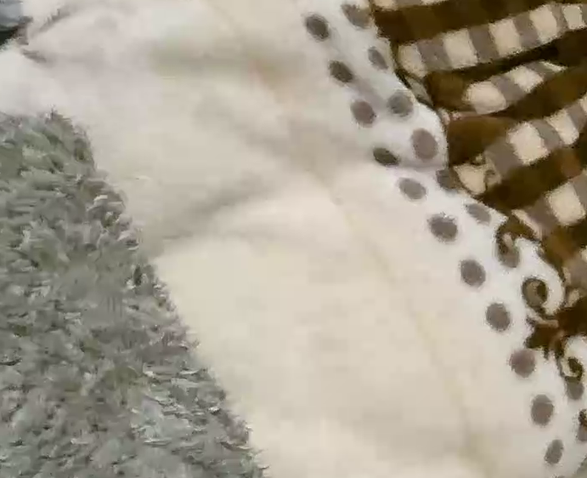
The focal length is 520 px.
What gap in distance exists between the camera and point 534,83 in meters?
0.23

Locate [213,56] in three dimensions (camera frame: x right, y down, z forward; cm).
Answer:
(-2.7, -7.2, 20.0)

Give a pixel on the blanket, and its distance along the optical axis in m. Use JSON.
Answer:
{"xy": [298, 224], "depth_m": 0.196}

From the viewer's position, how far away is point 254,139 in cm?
20.2

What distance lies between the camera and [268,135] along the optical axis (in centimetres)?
20.3

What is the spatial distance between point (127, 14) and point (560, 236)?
0.651 ft

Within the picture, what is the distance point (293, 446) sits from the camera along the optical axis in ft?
0.56

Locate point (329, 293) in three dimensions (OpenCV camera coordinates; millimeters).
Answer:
(13, 19, 189)

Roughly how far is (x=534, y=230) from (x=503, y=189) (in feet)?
0.07

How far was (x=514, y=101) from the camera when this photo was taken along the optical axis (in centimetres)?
22.3

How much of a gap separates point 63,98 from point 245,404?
13.7 centimetres

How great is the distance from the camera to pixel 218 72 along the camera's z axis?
0.659ft

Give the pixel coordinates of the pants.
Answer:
(9, 377)

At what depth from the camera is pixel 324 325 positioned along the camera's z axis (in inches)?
7.24

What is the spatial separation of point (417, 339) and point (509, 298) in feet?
0.15

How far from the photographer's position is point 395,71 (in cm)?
21.3
